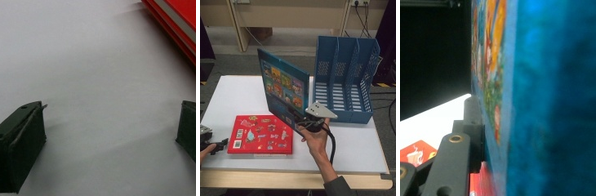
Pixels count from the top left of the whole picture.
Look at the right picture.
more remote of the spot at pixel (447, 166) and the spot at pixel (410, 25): The spot at pixel (410, 25)
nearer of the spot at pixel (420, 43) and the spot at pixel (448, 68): The spot at pixel (420, 43)
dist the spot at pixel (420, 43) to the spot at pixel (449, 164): 132cm
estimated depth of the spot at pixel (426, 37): 123cm
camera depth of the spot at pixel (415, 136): 41cm
